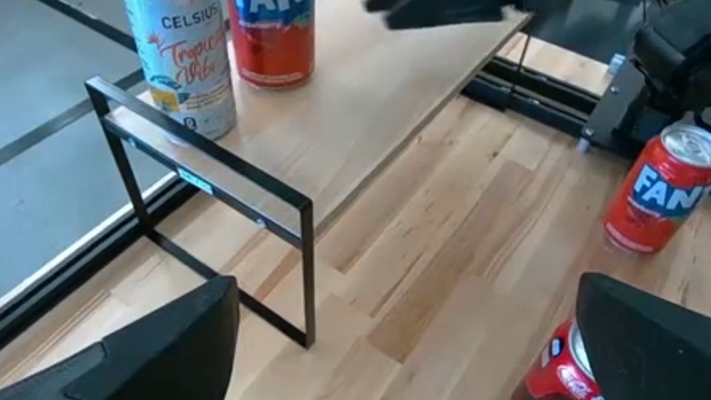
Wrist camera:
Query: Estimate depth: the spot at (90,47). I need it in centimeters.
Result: 225.8 cm
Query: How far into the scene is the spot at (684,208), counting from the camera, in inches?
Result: 18.2 in
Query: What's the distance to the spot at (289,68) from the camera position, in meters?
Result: 0.411 m
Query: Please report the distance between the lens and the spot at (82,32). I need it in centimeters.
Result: 232.9 cm
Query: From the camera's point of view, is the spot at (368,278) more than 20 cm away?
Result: Yep
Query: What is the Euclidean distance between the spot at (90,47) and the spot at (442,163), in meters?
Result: 2.162 m
